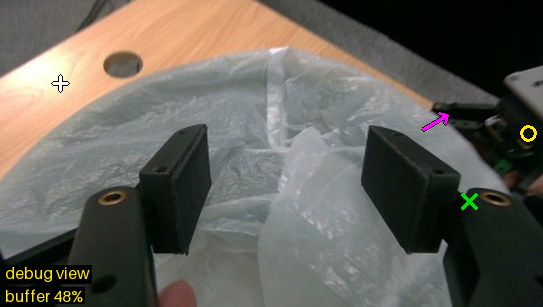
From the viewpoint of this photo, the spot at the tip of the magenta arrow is 12 in away.
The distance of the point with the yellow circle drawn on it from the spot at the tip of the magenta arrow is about 3 in.
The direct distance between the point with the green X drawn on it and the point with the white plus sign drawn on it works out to 17 in.
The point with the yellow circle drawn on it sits 9 in from the camera.
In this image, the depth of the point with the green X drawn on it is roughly 3 in.
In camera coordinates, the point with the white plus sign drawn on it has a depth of 14 in.
